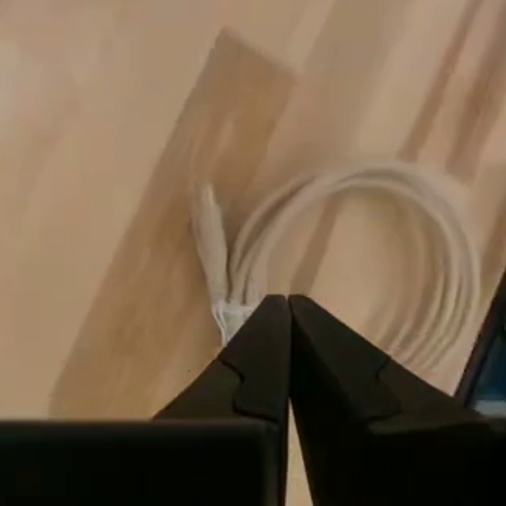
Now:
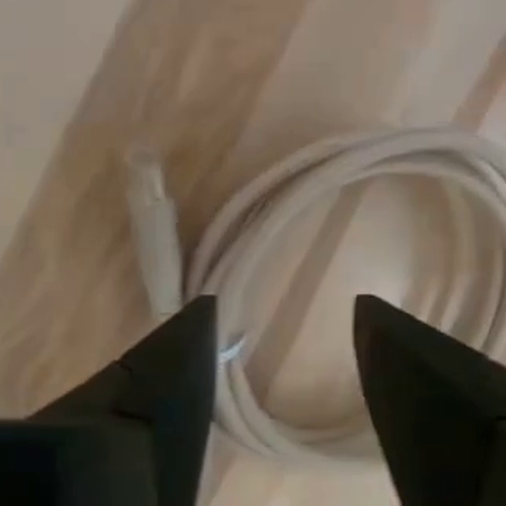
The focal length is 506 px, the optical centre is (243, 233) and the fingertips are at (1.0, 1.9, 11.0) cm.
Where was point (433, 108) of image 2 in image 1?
[380, 146]
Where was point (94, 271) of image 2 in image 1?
[171, 258]
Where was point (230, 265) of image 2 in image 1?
[257, 249]
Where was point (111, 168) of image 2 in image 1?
[180, 194]
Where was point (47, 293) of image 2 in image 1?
[142, 274]
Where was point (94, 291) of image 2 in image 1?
[171, 272]
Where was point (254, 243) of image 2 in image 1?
[272, 235]
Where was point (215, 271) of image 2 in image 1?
[248, 254]
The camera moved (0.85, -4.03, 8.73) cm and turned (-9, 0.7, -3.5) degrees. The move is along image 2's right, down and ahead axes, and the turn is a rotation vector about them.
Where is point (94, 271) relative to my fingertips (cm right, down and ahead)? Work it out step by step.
Same point in image 1: (171, 258)
Lens distortion: small
With the camera's turn undone = (171, 258) rotated by (9, -0.7, 3.5) degrees = (165, 174)
Parallax in y = 174 − 271 = -97 px
Pixels from centre = 174 − 233 = -59 px
Depth = (focal length × move down − pixels from centre × move ahead) / parallax = (506 × (-4.03) − (-59) × 8.73) / (-97) = (-2039.18 − (-515.07)) / (-97) = -1524.11 / (-97) = 15.7 cm
Right of the camera = (x − centre x) × depth / focal length = (94 − 243) × 15.7 / 506 = -4.6 cm
Down from the camera = (y − centre y) × depth / focal length = (271 − 233) × 15.7 / 506 = 1.2 cm
From the fingertips = (right, down, depth) − fingertips = (-4.6, 1.2, 15.7) − (1.0, 1.9, 11.0) = (-5.6, -0.7, 4.7) cm
Between the fingers? no
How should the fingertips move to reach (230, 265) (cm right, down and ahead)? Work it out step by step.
Same point in image 1: (257, 249)
Lens distortion: small
With the camera's turn undone = (257, 249) rotated by (9, -0.7, 3.5) degrees = (252, 170)
Parallax in y = 170 − 265 = -95 px
Pixels from centre = 170 − 233 = -63 px
Depth = (focal length × move down − pixels from centre × move ahead) / parallax = (506 × (-4.03) − (-63) × 8.73) / (-95) = (-2039.18 − (-549.99)) / (-95) = -1489.19 / (-95) = 15.7 cm
Right of the camera = (x − centre x) × depth / focal length = (230 − 243) × 15.7 / 506 = -0.4 cm
Down from the camera = (y − centre y) × depth / focal length = (265 − 233) × 15.7 / 506 = 1.0 cm
From the fingertips = (right, down, depth) − fingertips = (-0.4, 1.0, 15.7) − (1.0, 1.9, 11.0) = (-1.4, -0.9, 4.7) cm
Between the fingers? no
